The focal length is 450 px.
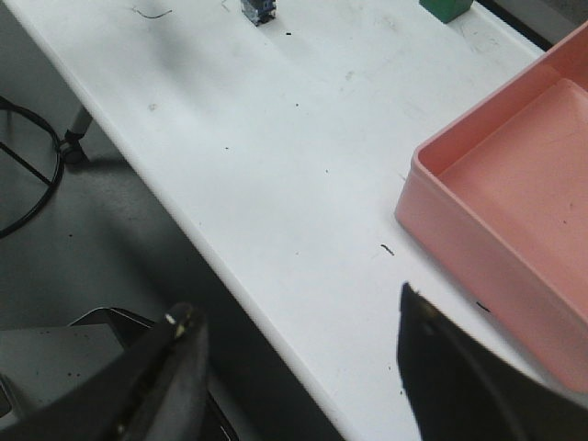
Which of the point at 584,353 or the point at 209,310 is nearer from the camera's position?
the point at 584,353

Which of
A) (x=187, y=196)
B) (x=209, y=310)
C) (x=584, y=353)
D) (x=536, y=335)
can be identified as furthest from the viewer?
(x=209, y=310)

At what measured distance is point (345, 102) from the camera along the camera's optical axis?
50.9 cm

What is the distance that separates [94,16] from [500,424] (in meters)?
0.598

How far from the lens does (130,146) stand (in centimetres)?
46.3

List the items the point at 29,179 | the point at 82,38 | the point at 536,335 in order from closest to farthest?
the point at 536,335 → the point at 82,38 → the point at 29,179

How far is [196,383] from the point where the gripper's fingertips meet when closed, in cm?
2.9

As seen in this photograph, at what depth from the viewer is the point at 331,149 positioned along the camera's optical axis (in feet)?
1.573

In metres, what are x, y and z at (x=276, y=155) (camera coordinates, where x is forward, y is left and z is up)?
(0.471, 0.016, 0.056)

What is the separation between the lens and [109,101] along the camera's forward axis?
0.484m

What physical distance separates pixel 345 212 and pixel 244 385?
72.4cm

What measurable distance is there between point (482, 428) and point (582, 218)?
1.541 feet

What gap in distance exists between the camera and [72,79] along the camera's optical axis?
49.6cm

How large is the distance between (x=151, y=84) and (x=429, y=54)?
1.075 ft

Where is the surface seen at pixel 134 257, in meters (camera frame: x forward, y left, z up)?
(1.147, 0.395, -0.121)

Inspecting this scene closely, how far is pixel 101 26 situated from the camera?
53.0 centimetres

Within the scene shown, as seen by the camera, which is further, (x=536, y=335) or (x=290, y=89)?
(x=290, y=89)

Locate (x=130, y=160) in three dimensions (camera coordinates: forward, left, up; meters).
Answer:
(0.462, 0.163, 0.050)

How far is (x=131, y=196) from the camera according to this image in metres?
1.220

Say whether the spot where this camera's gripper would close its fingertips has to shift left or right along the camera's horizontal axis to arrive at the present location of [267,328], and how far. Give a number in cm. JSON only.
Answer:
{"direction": "left", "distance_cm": 2.3}

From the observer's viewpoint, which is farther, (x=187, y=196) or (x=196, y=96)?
(x=196, y=96)

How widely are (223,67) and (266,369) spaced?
75.3 centimetres

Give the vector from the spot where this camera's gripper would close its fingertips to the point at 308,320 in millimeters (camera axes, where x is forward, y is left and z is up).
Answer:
(280, -12, -65)

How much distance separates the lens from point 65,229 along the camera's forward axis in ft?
3.832

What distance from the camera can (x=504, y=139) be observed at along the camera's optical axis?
1.619ft

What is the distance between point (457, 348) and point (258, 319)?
1.069 ft

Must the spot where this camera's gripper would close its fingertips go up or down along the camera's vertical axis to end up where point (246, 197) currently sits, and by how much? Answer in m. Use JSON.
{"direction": "up", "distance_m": 0.045}
